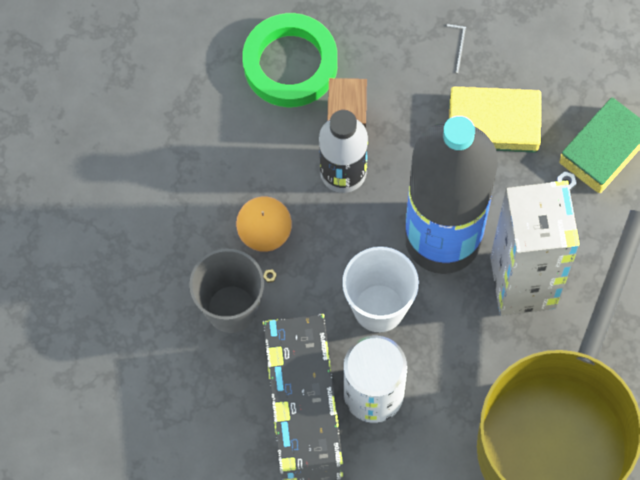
Estimate the distance between the camera and the bottle at (449, 195).
[A] 92 cm [B] 47 cm [C] 356 cm [D] 181 cm
D
the depth at the cup at (380, 287)?
[A] 202 cm [B] 114 cm
A
Distance of the spot at pixel (286, 450) from the lens?
[A] 188 cm [B] 691 cm [C] 448 cm [D] 290 cm
A
Need depth of the spot at pixel (509, 273) from the camera.
[A] 298 cm [B] 189 cm
B
How far into the scene is the spot at pixel (584, 357), counting from the camera?
[A] 113 cm [B] 190 cm
B
The spot at pixel (480, 1) — depth?
[A] 215 cm [B] 73 cm [C] 42 cm [D] 125 cm
A
Range to the spot at pixel (482, 434)?
[A] 325 cm [B] 187 cm
B
